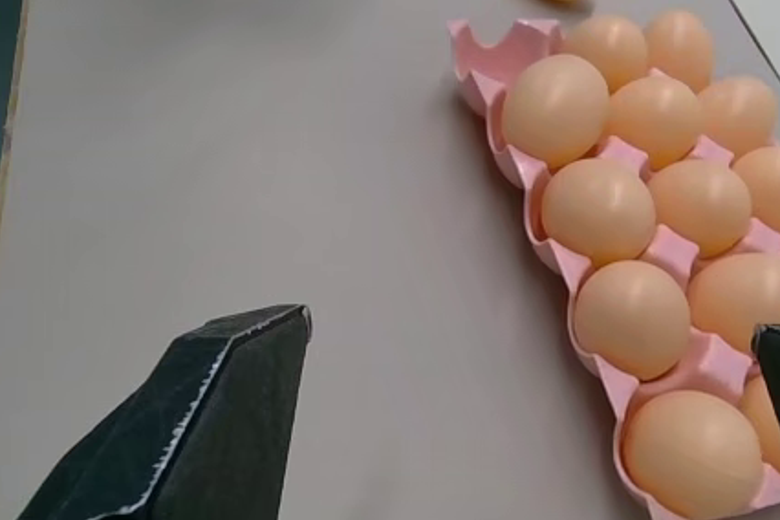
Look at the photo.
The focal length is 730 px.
[request] width of the near-corner egg at (595, 202)? Give it in centimetres. No need to be exact. Don't use digits.
[reply] Four centimetres
